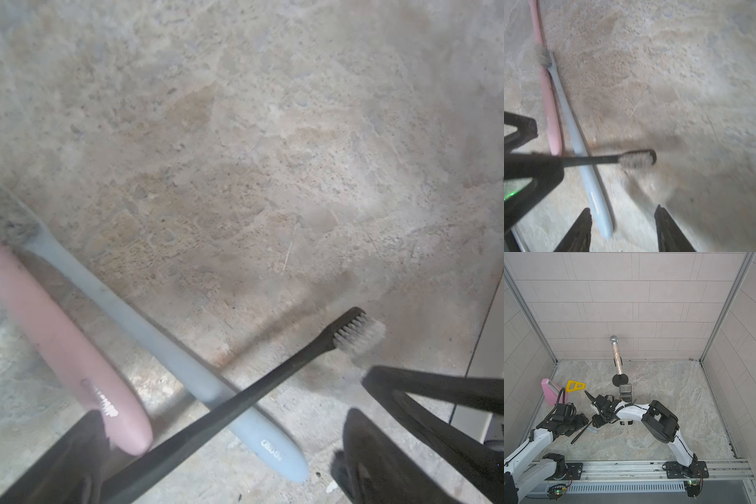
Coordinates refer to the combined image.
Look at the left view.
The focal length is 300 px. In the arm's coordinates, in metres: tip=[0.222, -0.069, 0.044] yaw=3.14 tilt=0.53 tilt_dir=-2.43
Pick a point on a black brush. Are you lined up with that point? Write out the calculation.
Black brush: pixel (294, 361)
Spot straight below the gripper: (196, 371)
Gap right in the image ≈ 0.044 m
Gap up in the image ≈ -0.004 m
Image right, in the arm's axes = (cos(yaw), sin(yaw)) = (cos(3.14), sin(3.14)) = (-1.000, 0.002)
Image up, in the arm's axes = (-sin(yaw), cos(yaw)) = (-0.002, -1.000)
Move = gap right × image right + gap up × image up = 0.044 × (-1.000, 0.002) + (-0.004) × (-0.002, -1.000) = (-0.044, 0.004) m
Goal = tip + move = (0.222, -0.069) + (-0.044, 0.004) = (0.178, -0.065) m
Distance to move = √((-0.044)² + 0.004²) = 0.044 m
Lined up (within 0.02 m)? 0.044 ≥ 0.02, so no
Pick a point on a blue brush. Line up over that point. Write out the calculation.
Blue brush: pixel (133, 318)
Spot straight below the gripper: (196, 371)
Gap right in the image ≈ -0.023 m
Gap up in the image ≈ 0.024 m
Image right, in the arm's axes = (cos(yaw), sin(yaw)) = (cos(3.14), sin(3.14)) = (-1.000, 0.002)
Image up, in the arm's axes = (-sin(yaw), cos(yaw)) = (-0.002, -1.000)
Move = gap right × image right + gap up × image up = -0.023 × (-1.000, 0.002) + 0.024 × (-0.002, -1.000) = (0.023, -0.024) m
Goal = tip + move = (0.222, -0.069) + (0.023, -0.024) = (0.245, -0.093) m
Distance to move = √(0.023² + (-0.024)²) = 0.033 m
Lined up to begin with (within 0.02 m)? 0.033 ≥ 0.02, so no
